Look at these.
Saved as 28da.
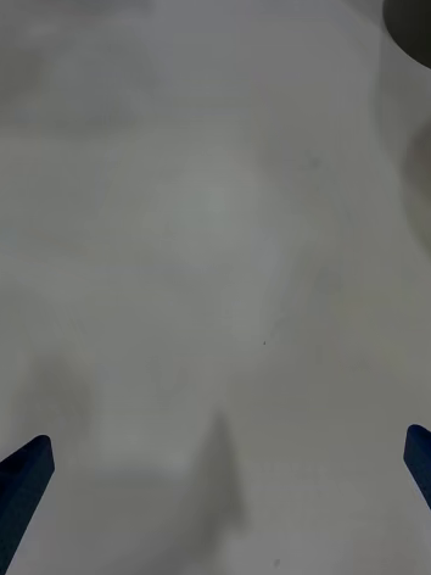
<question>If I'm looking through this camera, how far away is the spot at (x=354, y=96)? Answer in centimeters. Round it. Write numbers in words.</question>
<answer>forty-six centimetres</answer>
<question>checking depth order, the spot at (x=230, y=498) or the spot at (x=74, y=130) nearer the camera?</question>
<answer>the spot at (x=230, y=498)</answer>
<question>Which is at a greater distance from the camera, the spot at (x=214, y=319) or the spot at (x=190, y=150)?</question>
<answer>the spot at (x=190, y=150)</answer>
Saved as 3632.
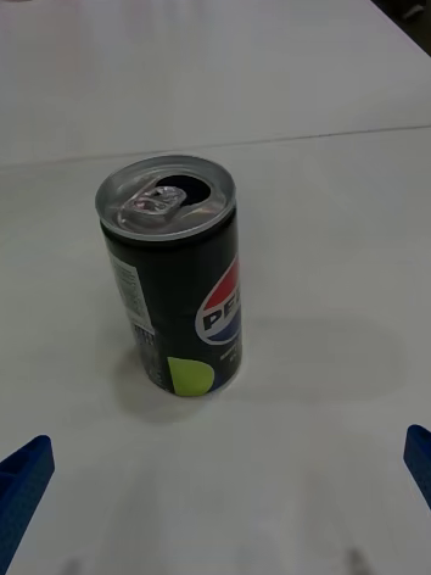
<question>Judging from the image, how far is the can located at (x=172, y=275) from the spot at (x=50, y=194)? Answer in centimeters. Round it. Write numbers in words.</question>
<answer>twenty-three centimetres</answer>
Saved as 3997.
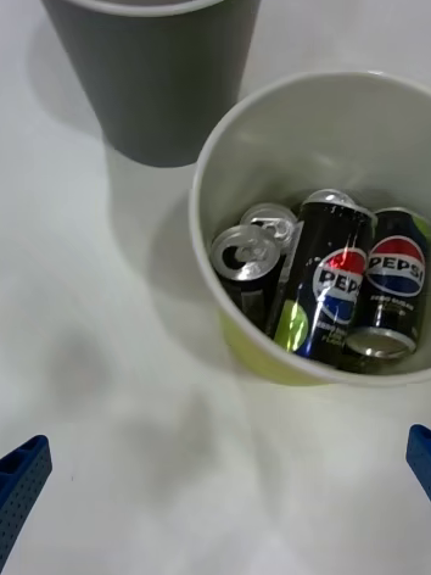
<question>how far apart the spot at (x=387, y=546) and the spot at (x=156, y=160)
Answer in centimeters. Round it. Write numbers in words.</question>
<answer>forty-six centimetres</answer>
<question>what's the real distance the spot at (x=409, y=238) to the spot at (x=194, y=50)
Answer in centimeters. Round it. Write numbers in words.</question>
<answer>twenty-two centimetres</answer>
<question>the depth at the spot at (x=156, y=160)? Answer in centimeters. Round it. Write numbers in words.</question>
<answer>fifty-four centimetres</answer>
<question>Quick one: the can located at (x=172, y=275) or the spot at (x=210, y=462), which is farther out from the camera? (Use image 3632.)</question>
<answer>the spot at (x=210, y=462)</answer>
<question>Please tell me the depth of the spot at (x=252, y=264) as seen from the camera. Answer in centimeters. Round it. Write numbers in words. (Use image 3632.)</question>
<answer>thirty centimetres</answer>
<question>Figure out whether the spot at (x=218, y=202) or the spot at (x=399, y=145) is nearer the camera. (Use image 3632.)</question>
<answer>the spot at (x=218, y=202)</answer>
